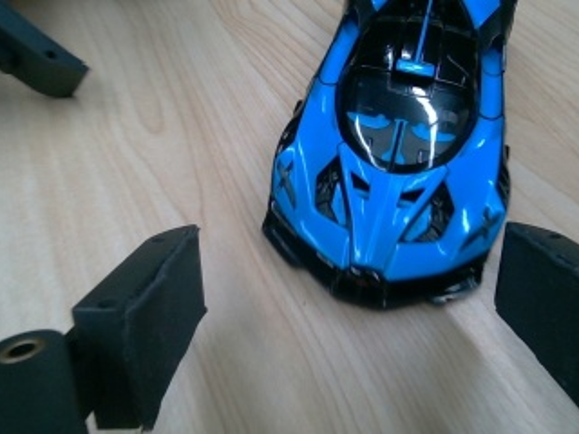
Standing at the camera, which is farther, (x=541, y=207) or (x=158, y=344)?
(x=541, y=207)

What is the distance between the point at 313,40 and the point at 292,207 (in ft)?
0.38

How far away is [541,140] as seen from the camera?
0.478ft

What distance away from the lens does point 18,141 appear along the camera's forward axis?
0.15m

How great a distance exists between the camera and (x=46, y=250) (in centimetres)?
12.6

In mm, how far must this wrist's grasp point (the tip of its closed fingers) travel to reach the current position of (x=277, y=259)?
23

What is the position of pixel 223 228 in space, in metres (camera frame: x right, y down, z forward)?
(-0.021, 0.004, 0.128)

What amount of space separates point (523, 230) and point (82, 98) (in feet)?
0.54

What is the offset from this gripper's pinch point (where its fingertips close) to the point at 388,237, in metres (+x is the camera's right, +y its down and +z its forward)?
(0.006, -0.002, -0.022)

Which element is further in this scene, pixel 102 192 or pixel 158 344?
pixel 102 192

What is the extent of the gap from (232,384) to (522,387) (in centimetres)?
7.6

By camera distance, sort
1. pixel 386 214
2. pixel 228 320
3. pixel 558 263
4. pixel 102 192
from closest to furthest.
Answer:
pixel 558 263, pixel 386 214, pixel 228 320, pixel 102 192

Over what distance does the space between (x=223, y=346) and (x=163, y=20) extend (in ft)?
0.52

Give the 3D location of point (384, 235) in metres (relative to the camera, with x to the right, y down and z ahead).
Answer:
(0.022, 0.004, 0.089)

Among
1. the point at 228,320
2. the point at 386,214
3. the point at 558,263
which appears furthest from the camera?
the point at 228,320

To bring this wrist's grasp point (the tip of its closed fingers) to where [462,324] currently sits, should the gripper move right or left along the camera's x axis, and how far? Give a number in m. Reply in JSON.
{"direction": "right", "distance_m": 0.033}

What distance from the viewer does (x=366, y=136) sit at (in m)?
0.09

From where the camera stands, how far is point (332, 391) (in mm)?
101

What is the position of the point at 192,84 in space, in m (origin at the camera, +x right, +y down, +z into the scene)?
(-0.040, -0.055, 0.166)

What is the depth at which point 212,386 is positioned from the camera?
103 mm

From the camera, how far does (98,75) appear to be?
17.0 centimetres

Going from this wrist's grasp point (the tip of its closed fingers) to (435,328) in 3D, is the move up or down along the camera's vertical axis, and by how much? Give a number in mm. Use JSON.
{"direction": "down", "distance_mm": 25}

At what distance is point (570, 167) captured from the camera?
139 millimetres

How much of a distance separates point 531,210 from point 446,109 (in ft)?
0.20

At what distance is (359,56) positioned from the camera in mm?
99

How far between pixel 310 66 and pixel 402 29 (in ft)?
0.25
